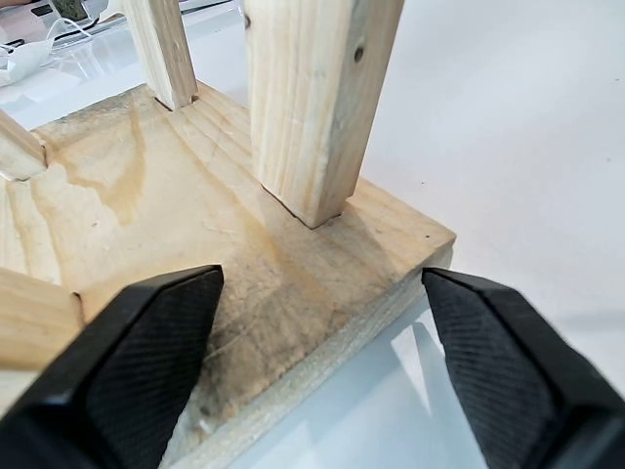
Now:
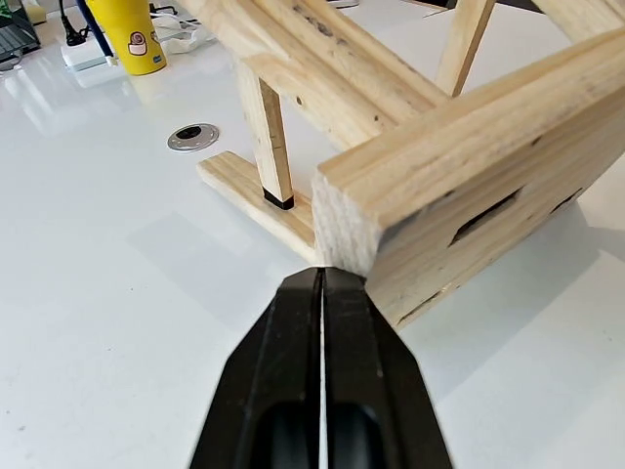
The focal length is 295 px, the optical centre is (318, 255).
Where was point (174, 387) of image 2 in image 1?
out of view
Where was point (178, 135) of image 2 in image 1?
out of view
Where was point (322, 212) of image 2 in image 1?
moved
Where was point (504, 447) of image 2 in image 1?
out of view
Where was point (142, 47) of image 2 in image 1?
out of view
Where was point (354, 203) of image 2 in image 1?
moved
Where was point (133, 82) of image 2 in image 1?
out of view
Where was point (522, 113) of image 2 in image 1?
moved
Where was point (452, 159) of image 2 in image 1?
moved
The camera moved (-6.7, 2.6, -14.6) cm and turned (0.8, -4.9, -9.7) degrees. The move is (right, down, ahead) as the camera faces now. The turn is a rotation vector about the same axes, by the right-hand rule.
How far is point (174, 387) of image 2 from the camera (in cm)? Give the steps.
Same point in image 1: out of view, so can't triangulate
Depth by eye ≈ 17.2 cm
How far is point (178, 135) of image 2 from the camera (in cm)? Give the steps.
Same point in image 1: out of view, so can't triangulate
Depth by eye ≈ 34.9 cm
